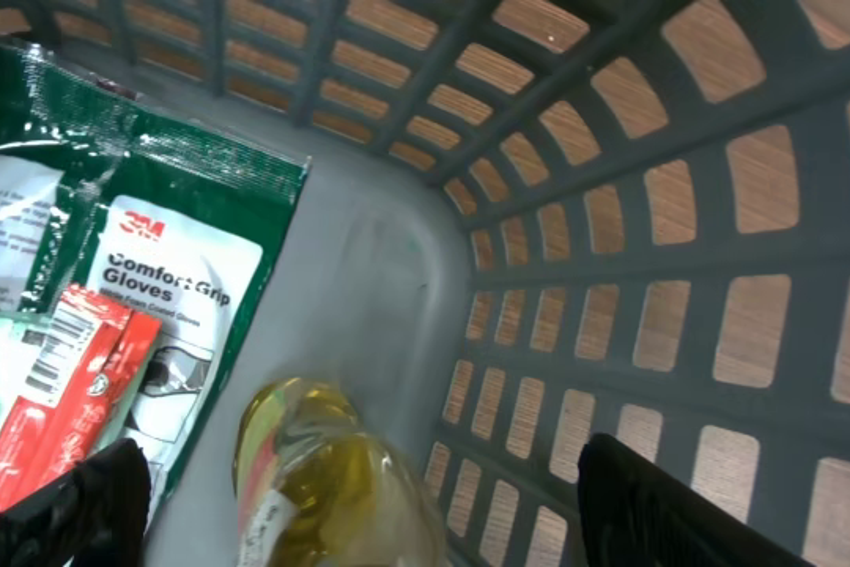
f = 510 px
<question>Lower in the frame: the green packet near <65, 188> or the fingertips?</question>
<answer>the fingertips</answer>
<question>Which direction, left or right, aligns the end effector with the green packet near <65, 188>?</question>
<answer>left</answer>
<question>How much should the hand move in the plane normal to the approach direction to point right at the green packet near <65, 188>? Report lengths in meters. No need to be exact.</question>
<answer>0.11 m left / 0.02 m up</answer>
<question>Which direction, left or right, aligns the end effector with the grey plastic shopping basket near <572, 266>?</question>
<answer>right</answer>
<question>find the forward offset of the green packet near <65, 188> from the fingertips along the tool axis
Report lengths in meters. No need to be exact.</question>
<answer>around 0.12 m</answer>
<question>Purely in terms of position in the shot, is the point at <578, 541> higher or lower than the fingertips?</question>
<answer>lower</answer>
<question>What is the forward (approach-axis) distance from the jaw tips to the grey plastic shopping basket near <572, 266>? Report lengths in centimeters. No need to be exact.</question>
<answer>around 8 cm</answer>
